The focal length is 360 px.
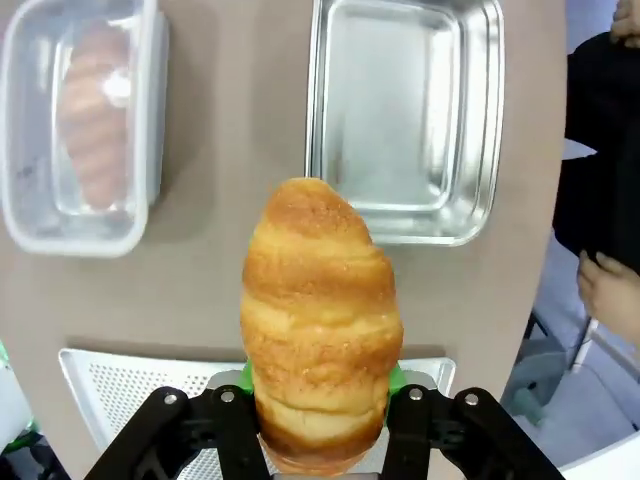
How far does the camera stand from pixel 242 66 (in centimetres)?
24.0

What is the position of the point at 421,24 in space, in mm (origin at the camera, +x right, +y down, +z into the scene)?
(77, -170, 232)

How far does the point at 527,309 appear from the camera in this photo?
1.071 feet

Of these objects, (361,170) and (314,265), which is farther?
(361,170)

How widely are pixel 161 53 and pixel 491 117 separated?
22.3cm

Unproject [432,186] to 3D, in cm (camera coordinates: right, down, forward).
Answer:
(8.8, -4.8, 27.4)

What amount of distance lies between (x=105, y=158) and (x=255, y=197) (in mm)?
119

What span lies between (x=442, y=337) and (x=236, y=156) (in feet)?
0.81

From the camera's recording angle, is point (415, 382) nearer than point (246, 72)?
Yes

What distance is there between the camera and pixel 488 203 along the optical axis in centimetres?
22.7

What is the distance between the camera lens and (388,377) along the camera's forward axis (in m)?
0.10

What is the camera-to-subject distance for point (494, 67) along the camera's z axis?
8.07 inches

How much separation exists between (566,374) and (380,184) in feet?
6.28

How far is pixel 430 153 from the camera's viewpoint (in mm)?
268

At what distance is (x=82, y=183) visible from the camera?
23.1 centimetres

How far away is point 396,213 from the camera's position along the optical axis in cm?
26.8

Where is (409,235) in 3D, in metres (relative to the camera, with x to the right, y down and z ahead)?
(0.059, -0.008, 0.234)

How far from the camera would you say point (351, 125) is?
258 millimetres

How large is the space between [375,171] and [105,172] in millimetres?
205

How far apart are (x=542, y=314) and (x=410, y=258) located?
148.6 cm

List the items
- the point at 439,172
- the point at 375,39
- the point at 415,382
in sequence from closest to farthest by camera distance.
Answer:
the point at 415,382
the point at 375,39
the point at 439,172

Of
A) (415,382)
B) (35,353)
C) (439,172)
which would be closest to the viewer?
(415,382)
